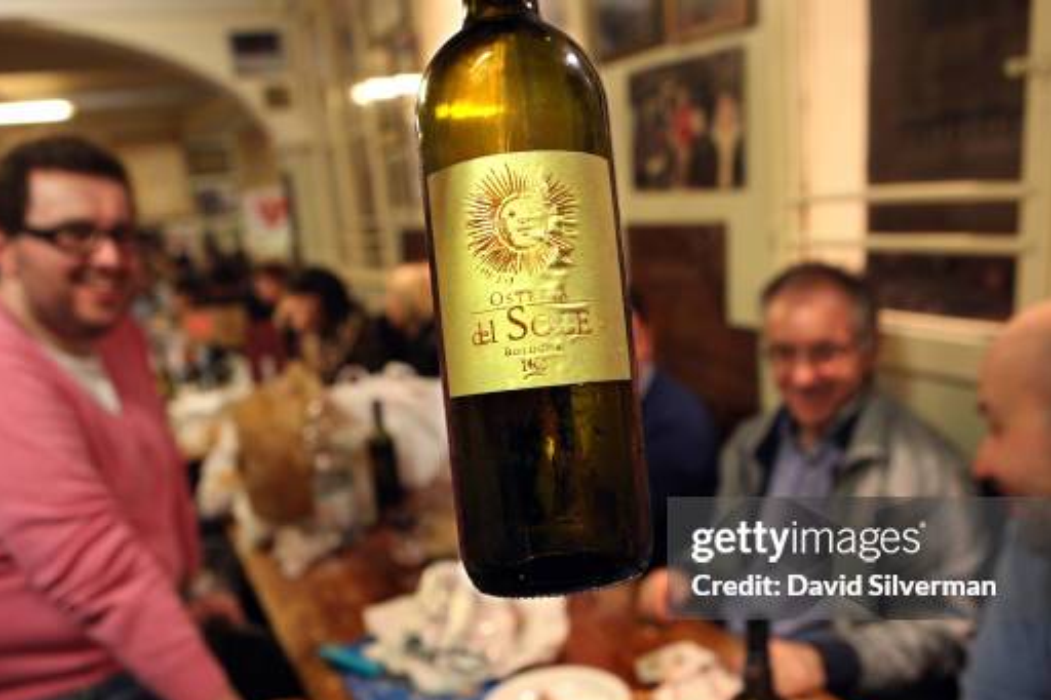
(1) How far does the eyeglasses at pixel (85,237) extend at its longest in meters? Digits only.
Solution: 0.14
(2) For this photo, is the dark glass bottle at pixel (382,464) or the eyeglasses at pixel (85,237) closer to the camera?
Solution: eyeglasses
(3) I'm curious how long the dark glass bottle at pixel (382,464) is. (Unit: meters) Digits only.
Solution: 0.24
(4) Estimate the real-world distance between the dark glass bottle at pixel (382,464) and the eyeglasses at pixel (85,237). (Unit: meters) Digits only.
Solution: 0.93
